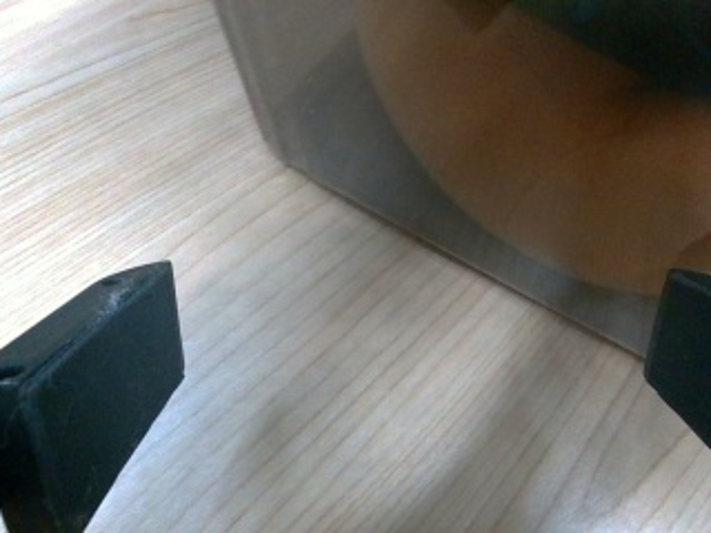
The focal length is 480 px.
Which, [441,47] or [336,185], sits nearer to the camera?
[441,47]

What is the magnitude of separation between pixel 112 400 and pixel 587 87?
9.2 cm

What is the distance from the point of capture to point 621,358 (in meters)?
0.131

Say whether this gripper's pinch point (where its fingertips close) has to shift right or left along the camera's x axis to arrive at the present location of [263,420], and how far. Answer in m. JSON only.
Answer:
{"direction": "left", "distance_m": 0.036}

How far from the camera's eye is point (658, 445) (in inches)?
4.75

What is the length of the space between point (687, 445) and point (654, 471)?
12 millimetres

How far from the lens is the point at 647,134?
8.3 cm

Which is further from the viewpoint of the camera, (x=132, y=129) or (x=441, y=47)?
(x=132, y=129)

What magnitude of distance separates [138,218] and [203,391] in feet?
0.194

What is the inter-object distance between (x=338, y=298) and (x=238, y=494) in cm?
5.5

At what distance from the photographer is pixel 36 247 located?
0.144 meters

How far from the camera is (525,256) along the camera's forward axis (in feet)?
0.395

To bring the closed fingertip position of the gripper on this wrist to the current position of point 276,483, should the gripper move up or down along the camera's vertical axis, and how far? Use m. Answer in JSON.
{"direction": "down", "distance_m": 0.044}

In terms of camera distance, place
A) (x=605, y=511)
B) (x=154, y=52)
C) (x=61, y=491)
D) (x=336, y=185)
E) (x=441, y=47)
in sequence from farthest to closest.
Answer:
(x=154, y=52) > (x=336, y=185) > (x=605, y=511) > (x=441, y=47) > (x=61, y=491)

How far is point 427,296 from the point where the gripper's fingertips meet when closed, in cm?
2.7

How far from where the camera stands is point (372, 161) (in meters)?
0.129

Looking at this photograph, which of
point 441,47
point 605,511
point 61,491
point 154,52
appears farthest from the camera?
point 154,52

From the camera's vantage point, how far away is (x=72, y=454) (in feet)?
0.206

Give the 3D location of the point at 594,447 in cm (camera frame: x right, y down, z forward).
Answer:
(6.1, 4.6, 12.0)

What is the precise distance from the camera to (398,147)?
0.101 metres

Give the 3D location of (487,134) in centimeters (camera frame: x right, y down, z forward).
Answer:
(2.4, -2.4, 8.6)

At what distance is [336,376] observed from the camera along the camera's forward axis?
0.127 metres

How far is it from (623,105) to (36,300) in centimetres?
15.0

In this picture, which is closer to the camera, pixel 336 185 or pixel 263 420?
pixel 263 420

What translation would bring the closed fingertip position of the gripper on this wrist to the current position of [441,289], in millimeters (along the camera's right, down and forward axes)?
(12, -1, 26)

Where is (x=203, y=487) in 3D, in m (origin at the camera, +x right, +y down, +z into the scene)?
(-0.036, 0.052, 0.115)
